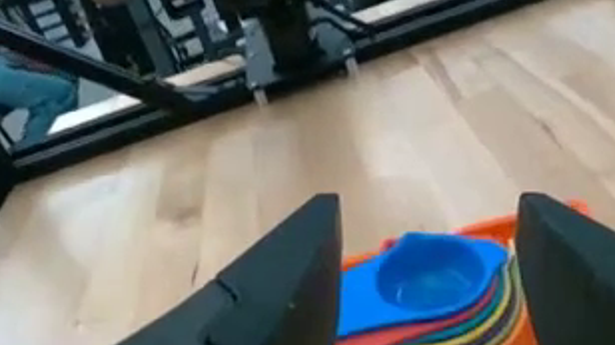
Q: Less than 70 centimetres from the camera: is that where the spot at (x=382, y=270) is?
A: Yes
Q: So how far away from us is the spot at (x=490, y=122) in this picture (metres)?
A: Approximately 0.536 metres
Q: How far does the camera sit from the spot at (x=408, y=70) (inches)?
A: Approximately 26.8 inches
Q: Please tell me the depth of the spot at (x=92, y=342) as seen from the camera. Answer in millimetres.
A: Approximately 468 millimetres
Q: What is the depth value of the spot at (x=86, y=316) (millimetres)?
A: Approximately 500 millimetres
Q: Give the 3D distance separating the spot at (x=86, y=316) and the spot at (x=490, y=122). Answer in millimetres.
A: Approximately 347 millimetres
